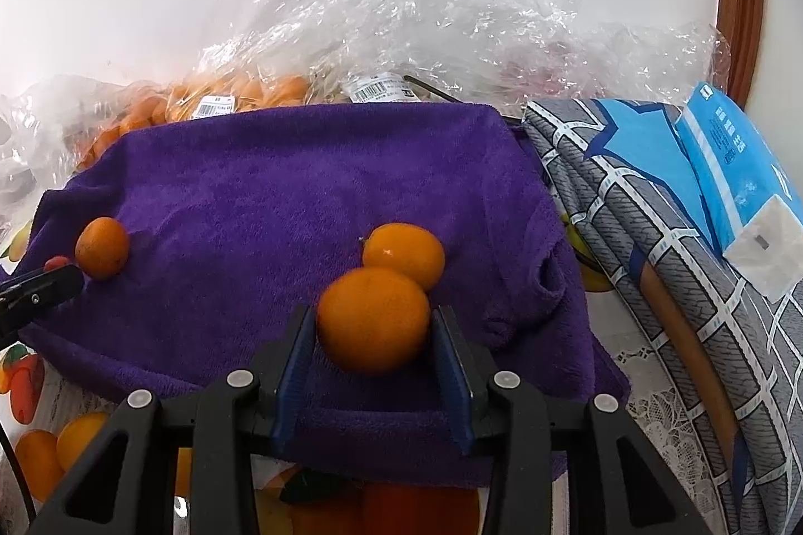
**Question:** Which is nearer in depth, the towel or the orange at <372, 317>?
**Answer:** the orange

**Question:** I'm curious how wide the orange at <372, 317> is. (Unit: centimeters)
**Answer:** approx. 3.7 cm

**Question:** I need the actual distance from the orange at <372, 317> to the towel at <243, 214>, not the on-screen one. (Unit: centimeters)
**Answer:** approx. 13.5 cm

